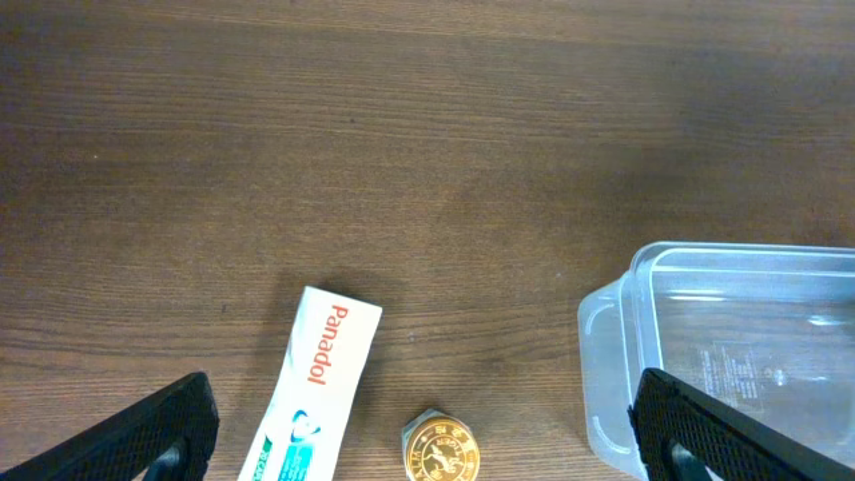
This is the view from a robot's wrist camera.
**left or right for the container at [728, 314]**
Right

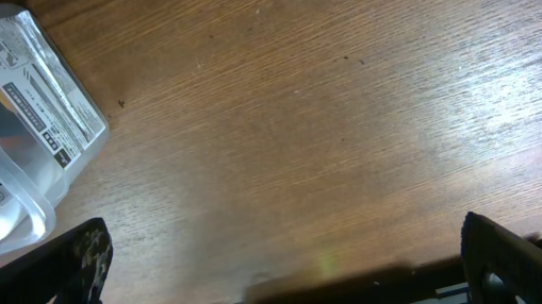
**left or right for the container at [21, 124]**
Left

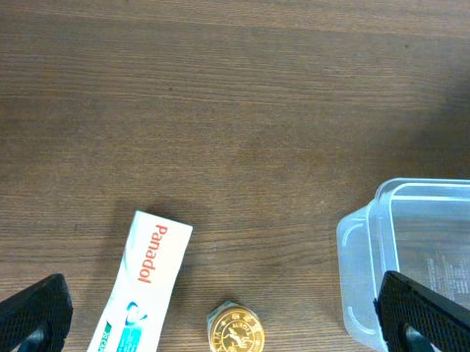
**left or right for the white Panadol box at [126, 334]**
Left

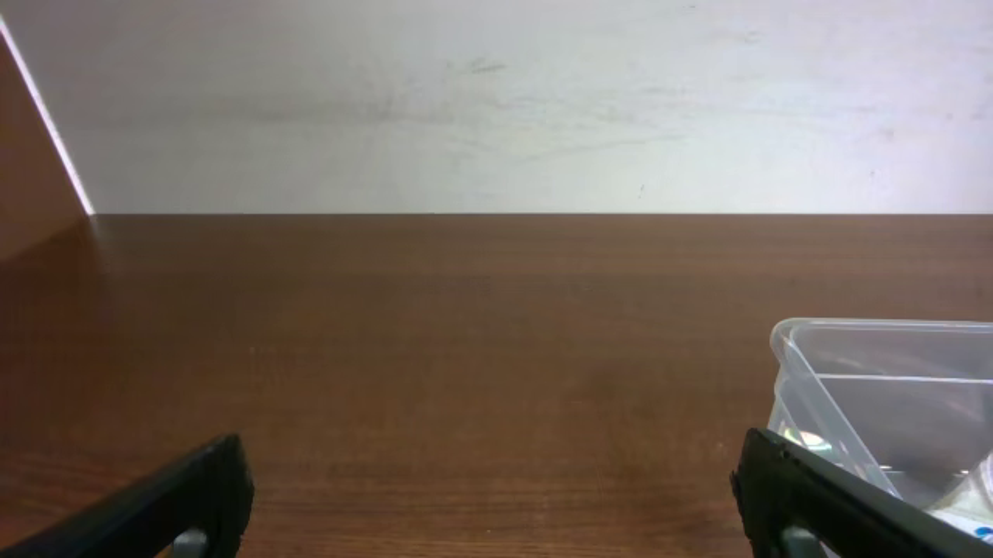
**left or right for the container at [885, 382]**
Right

